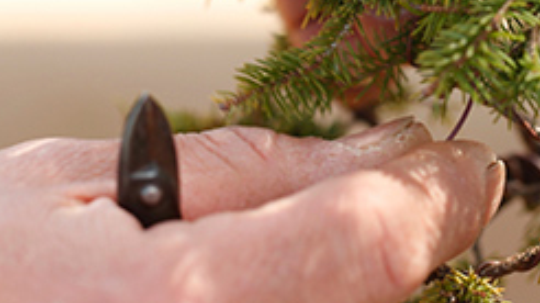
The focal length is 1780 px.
Question: Find the distance between the pruning shears and the camera. (Unit: centimetres) Use a full sentence.
Answer: The distance between the lens and the pruning shears is 31.0 centimetres.

